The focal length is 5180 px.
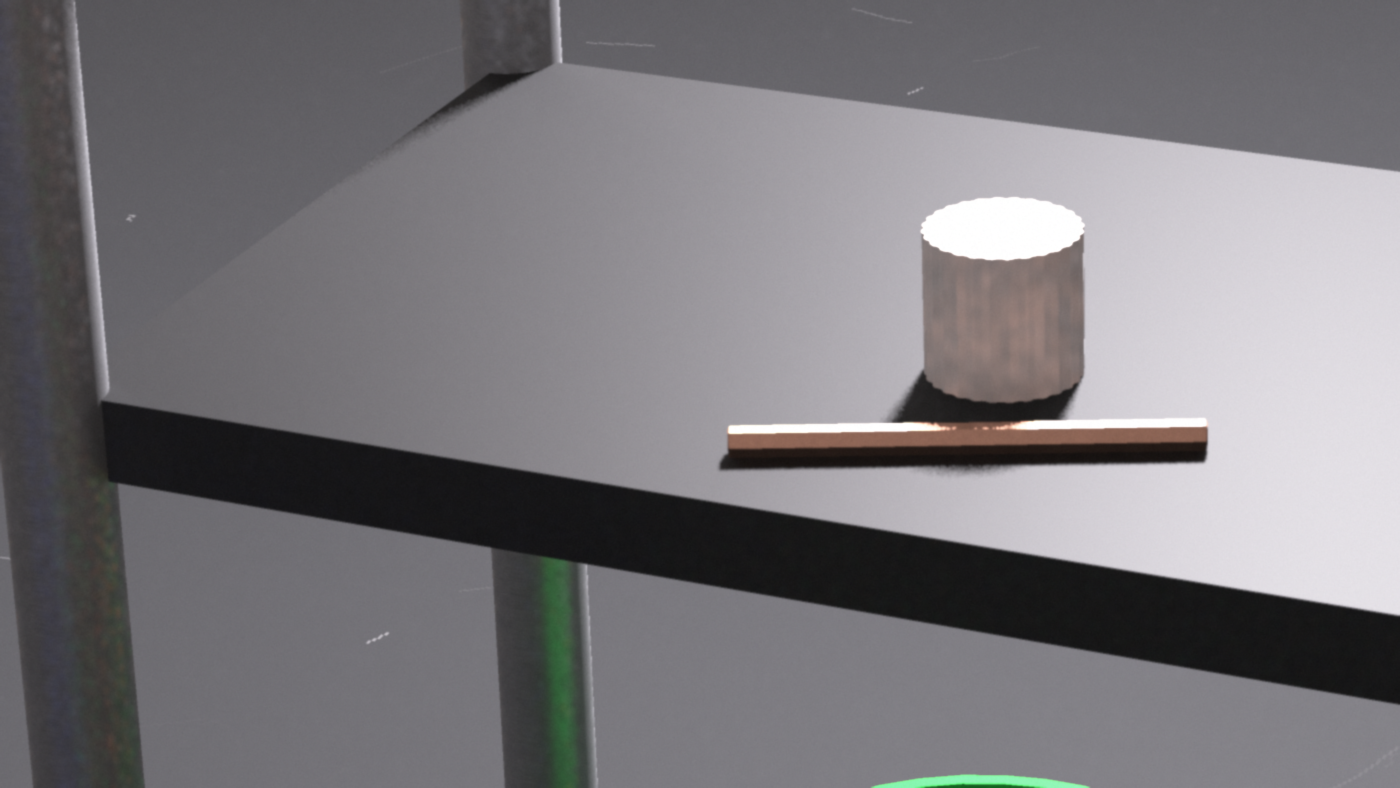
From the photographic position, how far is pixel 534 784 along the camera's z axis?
1046 millimetres

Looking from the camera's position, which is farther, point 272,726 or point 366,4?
point 366,4

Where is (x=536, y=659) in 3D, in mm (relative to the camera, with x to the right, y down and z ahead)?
(-33, 53, 1034)

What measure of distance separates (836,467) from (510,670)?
234 mm

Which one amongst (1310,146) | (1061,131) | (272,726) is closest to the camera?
(1061,131)

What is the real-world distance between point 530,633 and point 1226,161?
0.19 meters

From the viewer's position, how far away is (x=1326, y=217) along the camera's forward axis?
2.964ft

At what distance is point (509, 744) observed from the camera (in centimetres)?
104.6

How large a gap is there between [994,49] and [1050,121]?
65 millimetres

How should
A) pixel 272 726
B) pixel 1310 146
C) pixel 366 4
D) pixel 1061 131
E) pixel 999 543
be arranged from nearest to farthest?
pixel 999 543 < pixel 1061 131 < pixel 272 726 < pixel 1310 146 < pixel 366 4

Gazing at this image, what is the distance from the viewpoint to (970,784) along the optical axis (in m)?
0.97

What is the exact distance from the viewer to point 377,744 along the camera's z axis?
1209mm

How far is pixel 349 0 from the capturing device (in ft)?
5.52

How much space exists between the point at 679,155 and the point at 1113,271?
0.10 metres

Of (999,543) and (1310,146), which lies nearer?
(999,543)

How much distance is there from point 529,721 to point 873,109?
158 mm

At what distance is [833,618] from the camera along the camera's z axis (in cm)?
126.0

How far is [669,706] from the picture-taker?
48.07 inches

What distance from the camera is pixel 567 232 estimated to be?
0.91 meters

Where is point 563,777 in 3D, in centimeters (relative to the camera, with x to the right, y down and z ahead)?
(-2.8, 7.7, 104.5)

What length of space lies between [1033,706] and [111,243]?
395 mm

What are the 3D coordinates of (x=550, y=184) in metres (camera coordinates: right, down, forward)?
(-0.027, -0.038, 0.931)

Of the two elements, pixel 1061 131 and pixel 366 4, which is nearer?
pixel 1061 131
